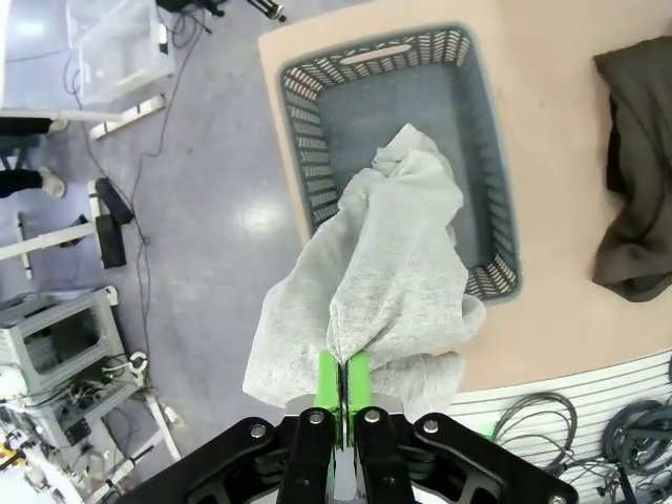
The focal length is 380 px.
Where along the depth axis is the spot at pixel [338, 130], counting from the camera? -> Somewhere near 506 mm.
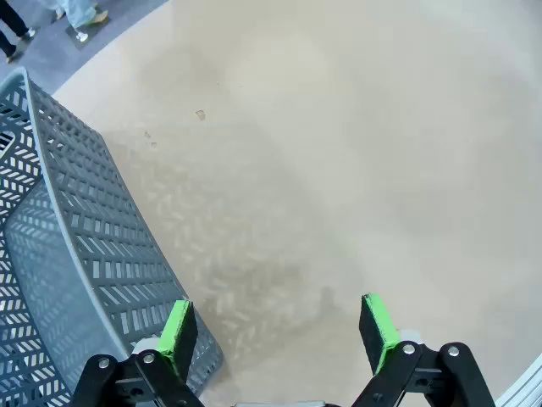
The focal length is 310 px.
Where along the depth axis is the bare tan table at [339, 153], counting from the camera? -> Somewhere near 256 mm.
